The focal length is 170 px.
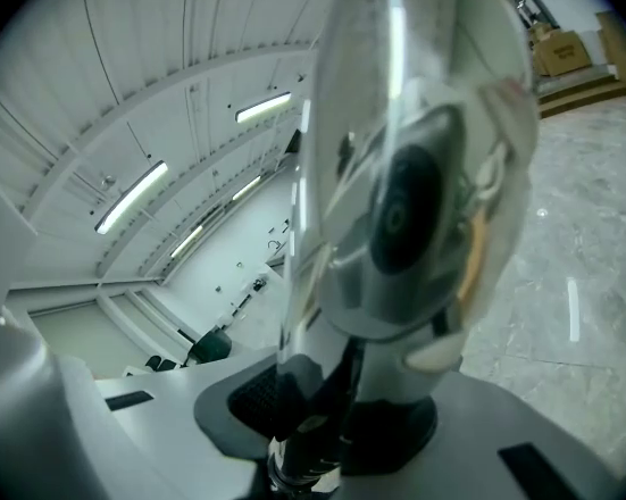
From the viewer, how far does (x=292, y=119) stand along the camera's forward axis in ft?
12.91

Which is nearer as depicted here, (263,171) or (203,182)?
(203,182)

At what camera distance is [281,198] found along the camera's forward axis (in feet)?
17.97

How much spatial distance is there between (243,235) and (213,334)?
2860mm

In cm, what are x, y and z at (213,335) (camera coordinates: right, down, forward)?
(-206.6, 172.6, 299.8)

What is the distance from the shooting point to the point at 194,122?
1919 millimetres

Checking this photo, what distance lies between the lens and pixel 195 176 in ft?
9.02

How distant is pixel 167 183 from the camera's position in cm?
244.7

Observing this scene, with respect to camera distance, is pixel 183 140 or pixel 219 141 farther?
pixel 219 141

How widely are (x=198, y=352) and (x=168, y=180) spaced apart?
3.14 meters

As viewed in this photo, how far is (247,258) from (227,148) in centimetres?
291.6

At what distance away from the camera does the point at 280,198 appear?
5461mm

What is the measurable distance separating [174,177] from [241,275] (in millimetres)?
3002

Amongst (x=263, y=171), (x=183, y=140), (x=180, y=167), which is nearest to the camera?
(x=183, y=140)

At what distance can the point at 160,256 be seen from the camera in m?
3.36

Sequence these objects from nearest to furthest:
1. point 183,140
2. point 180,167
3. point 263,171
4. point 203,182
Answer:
point 183,140 → point 180,167 → point 203,182 → point 263,171

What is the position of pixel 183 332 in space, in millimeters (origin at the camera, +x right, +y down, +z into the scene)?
(-3440, 2109, 3625)

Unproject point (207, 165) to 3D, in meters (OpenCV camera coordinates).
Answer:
(-1.998, -1.635, 2.846)

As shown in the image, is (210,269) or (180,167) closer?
(180,167)

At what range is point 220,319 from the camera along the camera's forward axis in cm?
414.9

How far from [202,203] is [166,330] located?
3.21 m

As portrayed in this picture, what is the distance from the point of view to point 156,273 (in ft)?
12.31

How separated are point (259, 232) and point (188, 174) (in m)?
2.63
